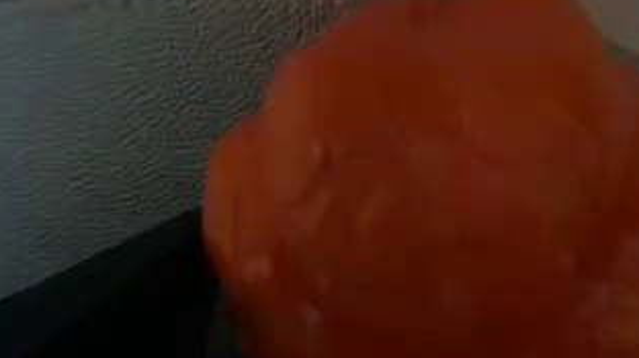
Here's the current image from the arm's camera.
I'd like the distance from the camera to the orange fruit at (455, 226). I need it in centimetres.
Approximately 7.6 cm

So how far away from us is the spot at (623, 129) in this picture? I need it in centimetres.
Approximately 7.7 cm

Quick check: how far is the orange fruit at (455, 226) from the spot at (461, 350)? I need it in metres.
Approximately 0.016 m

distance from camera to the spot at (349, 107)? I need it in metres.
Approximately 0.080 m

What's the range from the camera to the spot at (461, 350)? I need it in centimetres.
Approximately 8.1 cm

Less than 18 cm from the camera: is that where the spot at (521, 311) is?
Yes

